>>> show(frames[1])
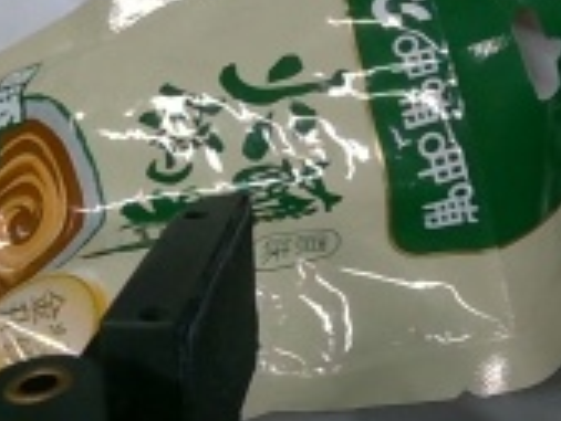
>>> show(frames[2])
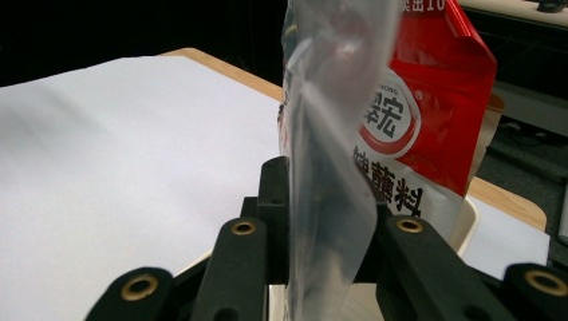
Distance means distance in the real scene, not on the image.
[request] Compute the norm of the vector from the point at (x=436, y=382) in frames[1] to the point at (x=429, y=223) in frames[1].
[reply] Roughly 0.028m in a straight line.
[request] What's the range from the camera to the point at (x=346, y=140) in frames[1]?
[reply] I'd say 0.133m.
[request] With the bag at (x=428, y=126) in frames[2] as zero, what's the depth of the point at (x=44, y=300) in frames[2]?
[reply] About 0.081m further away.
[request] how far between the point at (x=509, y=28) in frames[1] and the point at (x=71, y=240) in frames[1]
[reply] Straight line: 0.100m.
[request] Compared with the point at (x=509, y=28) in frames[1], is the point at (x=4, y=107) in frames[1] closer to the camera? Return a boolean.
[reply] false
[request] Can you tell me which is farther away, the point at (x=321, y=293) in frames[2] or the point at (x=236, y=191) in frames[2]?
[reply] The point at (x=236, y=191) in frames[2] is the farther one.
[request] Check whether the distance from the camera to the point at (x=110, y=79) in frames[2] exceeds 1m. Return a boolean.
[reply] false
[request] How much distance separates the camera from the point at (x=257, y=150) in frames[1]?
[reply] Estimated at 0.145m.
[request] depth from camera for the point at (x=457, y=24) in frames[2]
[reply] Depth: 0.126m.
